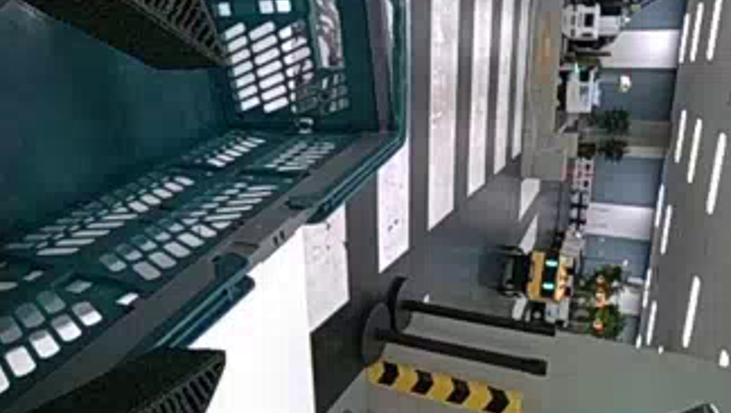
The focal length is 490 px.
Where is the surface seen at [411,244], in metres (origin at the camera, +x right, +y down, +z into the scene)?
(0.288, 0.233, 2.967)

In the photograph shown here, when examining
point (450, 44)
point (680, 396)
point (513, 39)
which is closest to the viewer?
point (680, 396)

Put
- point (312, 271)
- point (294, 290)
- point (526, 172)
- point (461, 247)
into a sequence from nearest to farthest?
point (294, 290) < point (312, 271) < point (461, 247) < point (526, 172)

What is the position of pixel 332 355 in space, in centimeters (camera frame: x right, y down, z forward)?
(-14.2, 67.3, 222.7)

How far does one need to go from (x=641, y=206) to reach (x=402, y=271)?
41.183 feet

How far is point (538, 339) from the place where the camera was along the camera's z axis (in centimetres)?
289.5

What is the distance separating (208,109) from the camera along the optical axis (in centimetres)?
39.9

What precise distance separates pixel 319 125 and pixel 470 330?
9.566 ft

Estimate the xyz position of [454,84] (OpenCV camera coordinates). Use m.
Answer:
(0.624, -0.847, 3.359)

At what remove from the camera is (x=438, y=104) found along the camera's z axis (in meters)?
3.09

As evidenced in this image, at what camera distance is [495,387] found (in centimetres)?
238.2

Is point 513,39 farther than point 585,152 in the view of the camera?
No

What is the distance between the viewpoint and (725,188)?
21.010 ft

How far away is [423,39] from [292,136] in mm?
2553

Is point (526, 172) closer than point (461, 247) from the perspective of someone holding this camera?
No

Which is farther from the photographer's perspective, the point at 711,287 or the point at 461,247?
the point at 711,287

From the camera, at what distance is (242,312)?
45.9 centimetres

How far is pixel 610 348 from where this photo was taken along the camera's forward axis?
8.841 ft

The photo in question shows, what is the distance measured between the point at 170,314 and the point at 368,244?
2222mm

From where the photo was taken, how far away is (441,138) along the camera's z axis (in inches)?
127.02

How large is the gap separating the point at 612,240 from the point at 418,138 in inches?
497.19

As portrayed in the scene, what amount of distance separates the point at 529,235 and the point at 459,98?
4728mm

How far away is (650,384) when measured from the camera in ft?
7.73
